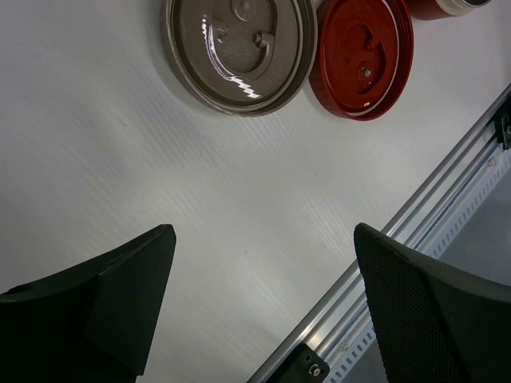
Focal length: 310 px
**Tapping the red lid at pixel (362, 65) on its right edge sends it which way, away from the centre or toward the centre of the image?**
toward the centre

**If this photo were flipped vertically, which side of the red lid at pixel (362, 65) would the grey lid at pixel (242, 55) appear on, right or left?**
left

